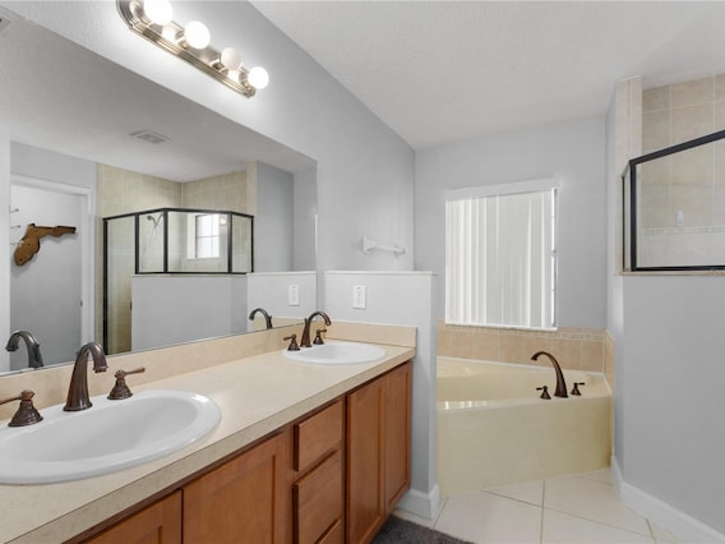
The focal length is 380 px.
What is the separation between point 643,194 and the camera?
2.34m

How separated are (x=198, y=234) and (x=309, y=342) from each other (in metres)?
0.78

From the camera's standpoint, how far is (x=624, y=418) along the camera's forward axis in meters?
2.08

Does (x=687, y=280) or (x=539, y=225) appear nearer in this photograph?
(x=687, y=280)

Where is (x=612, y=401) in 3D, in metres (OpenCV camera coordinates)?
(1.57, 0.82, 2.46)

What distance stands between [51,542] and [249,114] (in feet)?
5.25

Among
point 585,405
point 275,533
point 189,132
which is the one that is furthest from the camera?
point 585,405

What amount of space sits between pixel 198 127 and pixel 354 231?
4.20ft

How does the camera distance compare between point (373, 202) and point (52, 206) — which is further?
point (373, 202)

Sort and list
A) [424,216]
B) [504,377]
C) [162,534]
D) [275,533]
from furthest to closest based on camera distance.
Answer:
[424,216] → [504,377] → [275,533] → [162,534]

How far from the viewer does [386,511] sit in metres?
1.69

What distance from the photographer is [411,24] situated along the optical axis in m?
1.89

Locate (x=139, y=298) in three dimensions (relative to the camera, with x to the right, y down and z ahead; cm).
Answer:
(-78, 9, 128)

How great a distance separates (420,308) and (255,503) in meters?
1.20

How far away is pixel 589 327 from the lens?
2995mm

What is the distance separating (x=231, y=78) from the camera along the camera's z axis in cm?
155

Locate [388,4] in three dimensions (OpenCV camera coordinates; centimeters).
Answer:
(12, -124, 175)

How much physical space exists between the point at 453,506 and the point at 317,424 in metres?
1.31

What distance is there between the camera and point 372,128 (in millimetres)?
2853

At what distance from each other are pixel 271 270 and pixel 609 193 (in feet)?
8.20

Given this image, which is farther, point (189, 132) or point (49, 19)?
point (189, 132)

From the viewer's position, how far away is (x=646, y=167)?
7.39 ft

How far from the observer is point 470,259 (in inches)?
135
